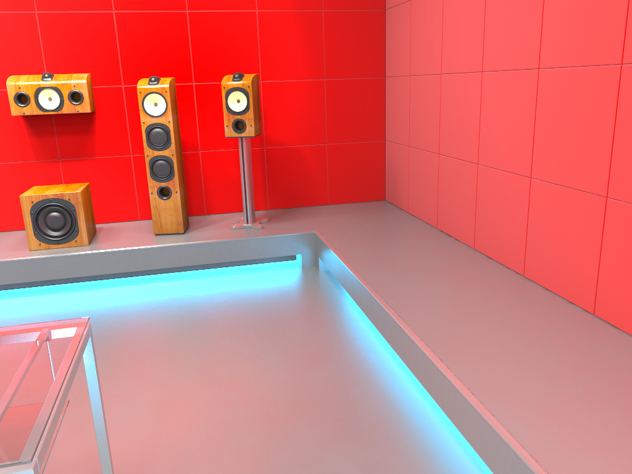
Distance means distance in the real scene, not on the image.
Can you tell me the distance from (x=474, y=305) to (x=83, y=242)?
2.50 meters

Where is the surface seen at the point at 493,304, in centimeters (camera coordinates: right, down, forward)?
(79, 30, 243)

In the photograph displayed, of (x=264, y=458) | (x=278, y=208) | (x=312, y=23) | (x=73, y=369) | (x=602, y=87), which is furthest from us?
(x=278, y=208)

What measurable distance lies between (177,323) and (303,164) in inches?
74.7

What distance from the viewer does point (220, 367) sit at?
2470 mm

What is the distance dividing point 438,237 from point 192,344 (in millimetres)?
1683

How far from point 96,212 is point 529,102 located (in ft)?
10.2

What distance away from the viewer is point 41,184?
3.98 m

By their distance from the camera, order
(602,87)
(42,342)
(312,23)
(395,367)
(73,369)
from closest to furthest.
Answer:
(73,369), (42,342), (602,87), (395,367), (312,23)

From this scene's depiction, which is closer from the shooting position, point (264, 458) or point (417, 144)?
point (264, 458)

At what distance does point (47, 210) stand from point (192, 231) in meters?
0.92

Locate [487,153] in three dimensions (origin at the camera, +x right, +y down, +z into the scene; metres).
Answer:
(0.93, -0.45, 2.98)

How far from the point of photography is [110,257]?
345cm

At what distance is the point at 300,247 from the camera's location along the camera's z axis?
3.73 metres

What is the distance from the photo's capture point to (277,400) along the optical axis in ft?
7.22

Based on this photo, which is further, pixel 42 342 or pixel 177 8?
pixel 177 8

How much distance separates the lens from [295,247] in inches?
146

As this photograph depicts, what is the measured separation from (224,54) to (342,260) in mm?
1944

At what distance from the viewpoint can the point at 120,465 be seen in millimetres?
1846

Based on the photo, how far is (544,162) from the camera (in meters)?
2.51

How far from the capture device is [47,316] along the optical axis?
3.10 metres

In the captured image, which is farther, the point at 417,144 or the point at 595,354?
the point at 417,144

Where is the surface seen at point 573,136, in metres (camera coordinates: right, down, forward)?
(1.08, -0.42, 2.31)
